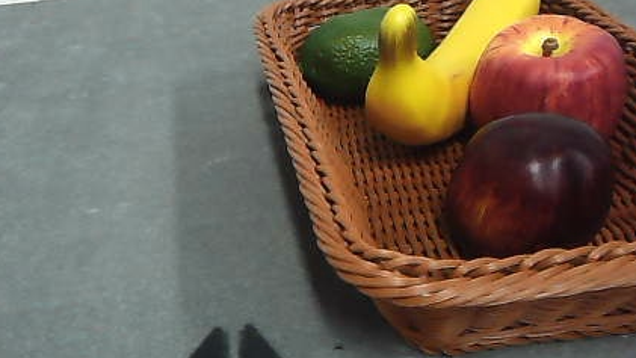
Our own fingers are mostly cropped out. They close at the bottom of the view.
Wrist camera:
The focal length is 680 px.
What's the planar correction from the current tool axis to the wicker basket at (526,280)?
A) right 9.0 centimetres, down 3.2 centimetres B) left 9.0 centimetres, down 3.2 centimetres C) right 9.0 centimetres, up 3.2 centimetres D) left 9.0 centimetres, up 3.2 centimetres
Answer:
A
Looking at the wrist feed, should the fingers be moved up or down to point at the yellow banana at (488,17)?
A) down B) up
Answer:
B
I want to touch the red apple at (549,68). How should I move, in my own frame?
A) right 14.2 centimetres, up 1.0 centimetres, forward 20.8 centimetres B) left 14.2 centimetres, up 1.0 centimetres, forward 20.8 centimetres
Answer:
A
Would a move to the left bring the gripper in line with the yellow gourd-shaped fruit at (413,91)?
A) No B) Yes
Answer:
A
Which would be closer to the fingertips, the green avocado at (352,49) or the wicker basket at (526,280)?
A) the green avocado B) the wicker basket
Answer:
B
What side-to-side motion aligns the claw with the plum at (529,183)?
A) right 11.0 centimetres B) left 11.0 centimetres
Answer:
A
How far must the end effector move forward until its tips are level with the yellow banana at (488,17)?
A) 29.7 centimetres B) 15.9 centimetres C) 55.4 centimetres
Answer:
A
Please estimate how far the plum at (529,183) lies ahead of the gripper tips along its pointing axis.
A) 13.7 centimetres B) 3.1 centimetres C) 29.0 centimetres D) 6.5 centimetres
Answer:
A
